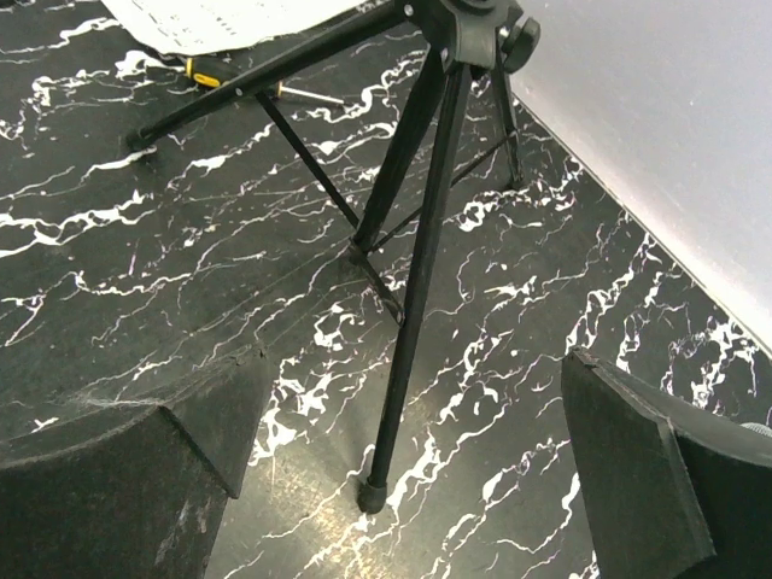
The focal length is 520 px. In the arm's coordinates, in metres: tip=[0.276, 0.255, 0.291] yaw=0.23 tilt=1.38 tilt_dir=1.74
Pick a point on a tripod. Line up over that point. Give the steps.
Tripod: pixel (481, 36)
Going straight down, the gripper lands at: (306, 493)
Gap right in the picture ~ 0.034 m
Gap up in the picture ~ 0.168 m
Picture right, in the arm's axes = (cos(yaw), sin(yaw)) = (cos(0.23), sin(0.23)) = (0.974, 0.228)
Picture up, in the arm's axes = (-sin(yaw), cos(yaw)) = (-0.228, 0.974)
Move = gap right * picture right + gap up * picture up = 0.034 * (0.974, 0.228) + 0.168 * (-0.228, 0.974) = (-0.005, 0.171) m
New position = tip + move = (0.276, 0.255) + (-0.005, 0.171) = (0.271, 0.426) m
Length of the move = sqrt((-0.005)**2 + 0.171**2) = 0.171 m
Lined up to begin with (within 0.02 m)? 0.171 >= 0.02, so no
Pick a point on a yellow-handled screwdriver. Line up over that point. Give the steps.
Yellow-handled screwdriver: pixel (209, 71)
Going straight down, the gripper lands at: (306, 493)
Gap right in the picture ~ -0.132 m
Gap up in the picture ~ 0.358 m
Picture right, in the arm's axes = (cos(yaw), sin(yaw)) = (cos(0.23), sin(0.23)) = (0.974, 0.228)
Picture up, in the arm's axes = (-sin(yaw), cos(yaw)) = (-0.228, 0.974)
Move = gap right * picture right + gap up * picture up = -0.132 * (0.974, 0.228) + 0.358 * (-0.228, 0.974) = (-0.210, 0.319) m
New position = tip + move = (0.276, 0.255) + (-0.210, 0.319) = (0.066, 0.574) m
Length of the move = sqrt((-0.210)**2 + 0.319**2) = 0.382 m
Lined up to begin with (within 0.02 m)? 0.382 >= 0.02, so no
